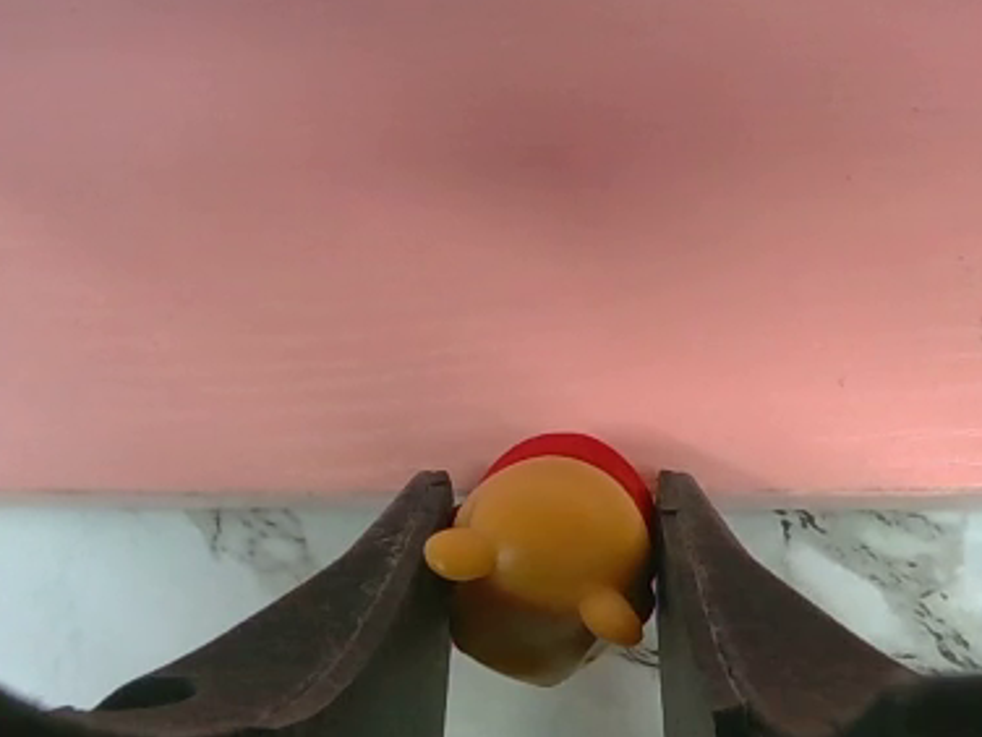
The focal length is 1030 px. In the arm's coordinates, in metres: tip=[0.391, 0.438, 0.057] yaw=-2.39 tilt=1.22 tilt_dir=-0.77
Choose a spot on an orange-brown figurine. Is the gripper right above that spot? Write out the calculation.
Orange-brown figurine: pixel (544, 555)
Going straight down, the gripper lands at: (557, 501)
Error right in the image ≈ 0.003 m
Error up in the image ≈ -0.011 m
Image right, in the arm's axes = (cos(yaw), sin(yaw)) = (cos(-2.39), sin(-2.39)) = (-0.731, -0.683)
Image up, in the arm's axes = (-sin(yaw), cos(yaw)) = (0.683, -0.731)
Move = error right × image right + error up × image up = 0.003 × (-0.731, -0.683) + (-0.011) × (0.683, -0.731) = (-0.010, 0.006) m
Goal = tip + move = (0.391, 0.438) + (-0.010, 0.006) = (0.381, 0.444) m
Distance to move = √((-0.010)² + 0.006²) = 0.012 m
Lined up (within 0.02 m)? 0.012 < 0.02, so yes
